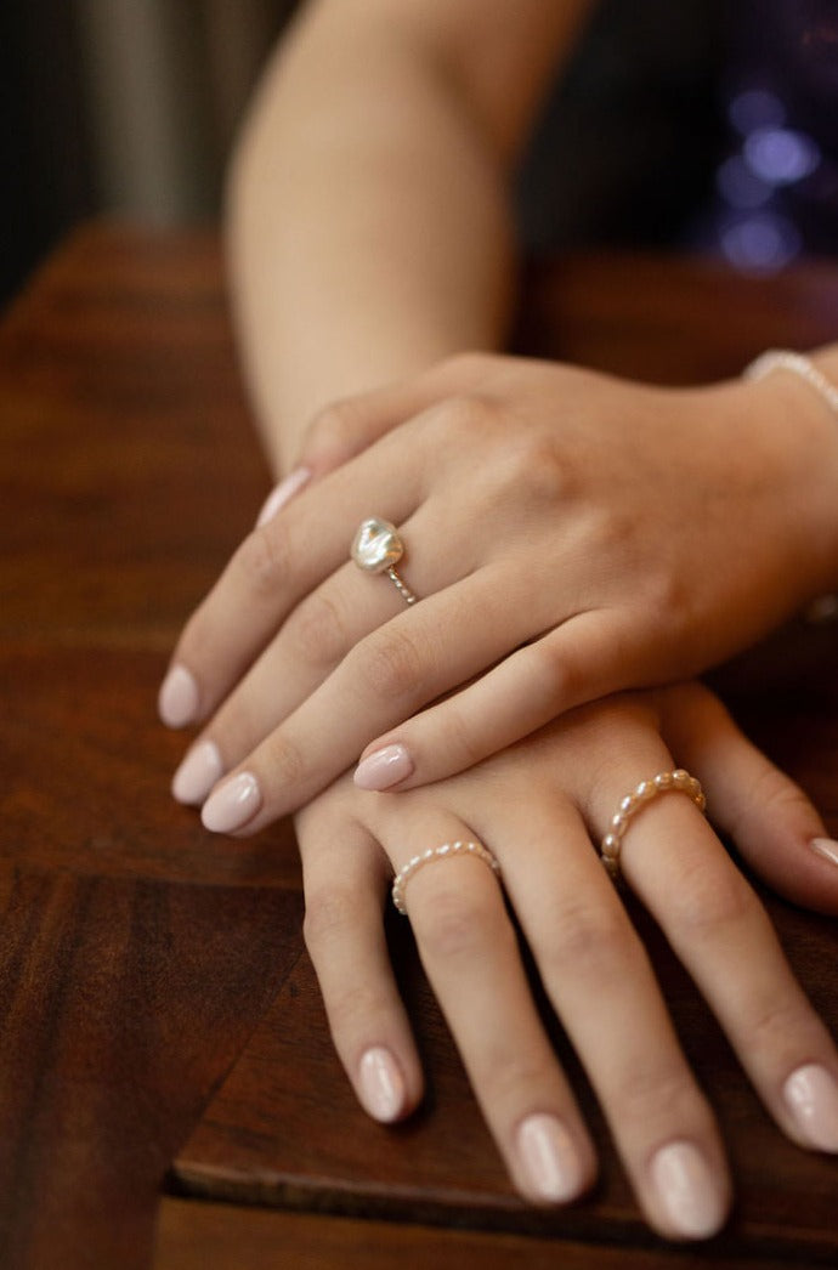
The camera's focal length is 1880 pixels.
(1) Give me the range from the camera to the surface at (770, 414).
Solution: 14.9 inches.
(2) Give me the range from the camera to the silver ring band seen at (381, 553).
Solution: 13.2 inches.
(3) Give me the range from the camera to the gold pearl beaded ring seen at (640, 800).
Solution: 12.2 inches.
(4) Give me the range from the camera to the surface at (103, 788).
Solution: 13.6 inches.
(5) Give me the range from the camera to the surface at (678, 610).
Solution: 13.2 inches.
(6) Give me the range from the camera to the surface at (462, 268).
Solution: 18.5 inches.
